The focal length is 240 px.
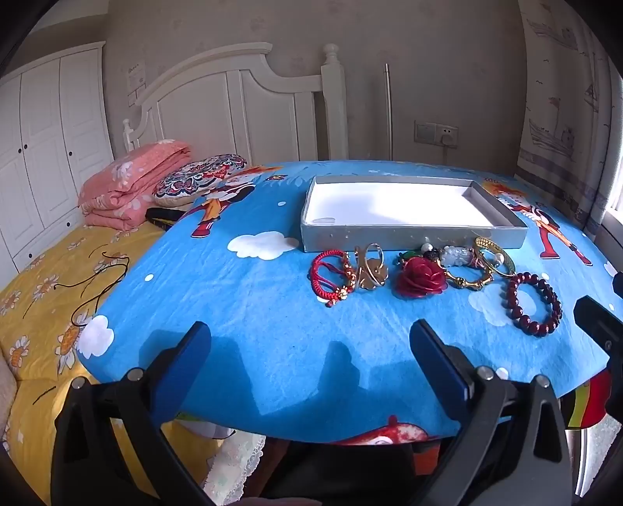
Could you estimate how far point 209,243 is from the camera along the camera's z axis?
298 millimetres

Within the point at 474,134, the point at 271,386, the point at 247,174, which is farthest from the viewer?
the point at 474,134

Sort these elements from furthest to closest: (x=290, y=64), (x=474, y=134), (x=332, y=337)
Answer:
1. (x=290, y=64)
2. (x=474, y=134)
3. (x=332, y=337)

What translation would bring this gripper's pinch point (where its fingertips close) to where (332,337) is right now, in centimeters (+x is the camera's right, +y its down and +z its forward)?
(1.6, 2.5, 4.0)

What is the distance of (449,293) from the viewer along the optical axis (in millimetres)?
190

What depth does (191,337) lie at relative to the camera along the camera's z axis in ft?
0.298

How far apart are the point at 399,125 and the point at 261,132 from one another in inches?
22.62

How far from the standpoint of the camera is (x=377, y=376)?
14.0 centimetres

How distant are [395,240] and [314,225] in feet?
0.282

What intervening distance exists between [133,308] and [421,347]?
10.46 inches

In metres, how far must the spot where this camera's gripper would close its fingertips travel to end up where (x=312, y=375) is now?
0.047

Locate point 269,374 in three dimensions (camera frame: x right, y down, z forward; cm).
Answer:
(-2.8, 8.1, 14.9)

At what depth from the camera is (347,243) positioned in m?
0.248

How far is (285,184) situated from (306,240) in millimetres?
238

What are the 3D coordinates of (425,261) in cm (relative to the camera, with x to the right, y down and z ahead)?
(10.2, 0.4, 19.7)

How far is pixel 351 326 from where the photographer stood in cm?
17.6

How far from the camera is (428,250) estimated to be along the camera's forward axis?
22.9 cm

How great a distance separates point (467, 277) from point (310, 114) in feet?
2.811

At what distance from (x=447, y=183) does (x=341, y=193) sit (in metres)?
0.191

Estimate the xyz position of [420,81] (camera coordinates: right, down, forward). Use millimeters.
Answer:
(401, -640, 638)

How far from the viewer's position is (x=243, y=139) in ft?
3.181

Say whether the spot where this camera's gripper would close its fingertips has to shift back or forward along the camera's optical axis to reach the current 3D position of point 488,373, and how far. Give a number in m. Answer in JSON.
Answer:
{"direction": "back", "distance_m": 0.070}

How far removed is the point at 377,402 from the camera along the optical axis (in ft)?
0.407

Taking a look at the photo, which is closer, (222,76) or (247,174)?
(247,174)

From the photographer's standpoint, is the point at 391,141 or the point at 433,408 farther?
the point at 391,141

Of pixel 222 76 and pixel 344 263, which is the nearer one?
pixel 344 263

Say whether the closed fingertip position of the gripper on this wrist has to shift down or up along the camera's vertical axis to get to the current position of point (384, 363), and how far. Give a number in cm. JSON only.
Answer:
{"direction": "down", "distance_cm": 3.8}
